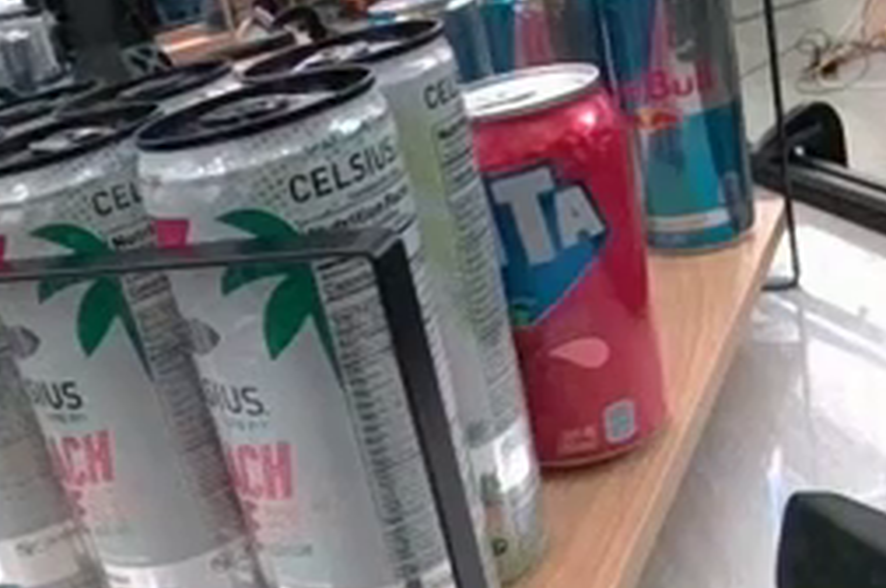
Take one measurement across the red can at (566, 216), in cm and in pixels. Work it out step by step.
Real span ~ 13.0 cm
Opposite edges: (536, 67), (616, 454)
Apparent span = sqrt((616 - 536)**2 + (454 - 67)**2) = 395 px
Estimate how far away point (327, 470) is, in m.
0.248
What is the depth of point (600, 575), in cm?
33.1
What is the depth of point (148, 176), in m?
0.234
